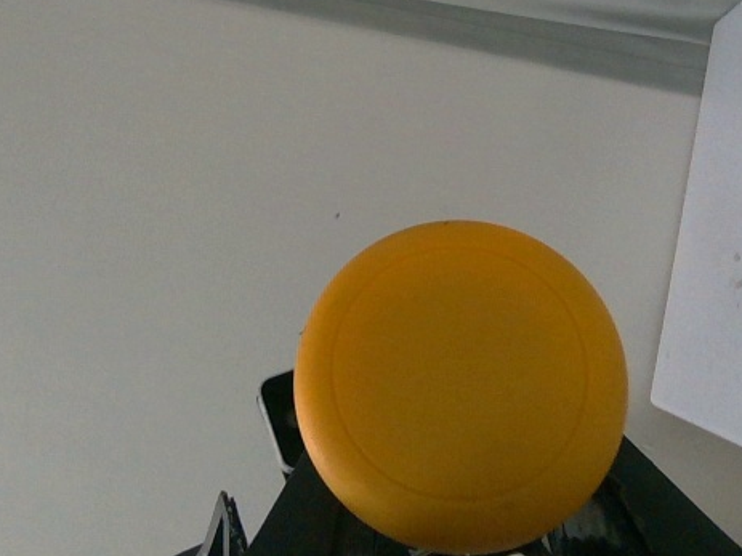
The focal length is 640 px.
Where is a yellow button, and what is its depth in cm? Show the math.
Location: (462, 383)
Endpoints: (460, 221), (460, 553)
Span in pixels = 553 - 221 = 332 px
True span ≈ 3.5 cm
Distance = focal length × true span / span in pixels = 640 × 3.5 / 332 = 6.7 cm
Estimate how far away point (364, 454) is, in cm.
6.4
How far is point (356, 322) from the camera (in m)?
0.07
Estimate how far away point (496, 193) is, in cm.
76.5
